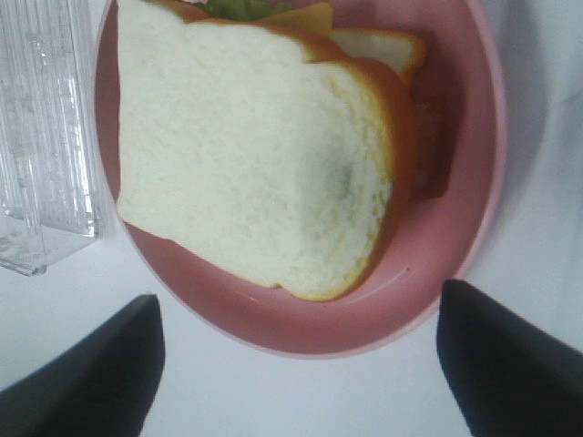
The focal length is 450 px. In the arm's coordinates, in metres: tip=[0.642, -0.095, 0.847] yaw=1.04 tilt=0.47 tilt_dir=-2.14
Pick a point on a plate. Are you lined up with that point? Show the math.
Plate: pixel (434, 246)
Spot straight below the gripper: (352, 246)
Offset right in the image ≈ 0.022 m
Offset up in the image ≈ -0.014 m
Image right, in the arm's axes = (cos(yaw), sin(yaw)) = (cos(1.04), sin(1.04)) = (0.506, 0.862)
Image up, in the arm's axes = (-sin(yaw), cos(yaw)) = (-0.862, 0.506)
Move = offset right · image right + offset up · image up = 0.022 · (0.506, 0.862) + (-0.014) · (-0.862, 0.506) = (0.023, 0.012) m
Goal = tip + move = (0.642, -0.095) + (0.023, 0.012) = (0.665, -0.083) m
Distance to move = √(0.023² + 0.012²) = 0.026 m
Lined up (within 0.02 m)? 0.026 ≥ 0.02, so no
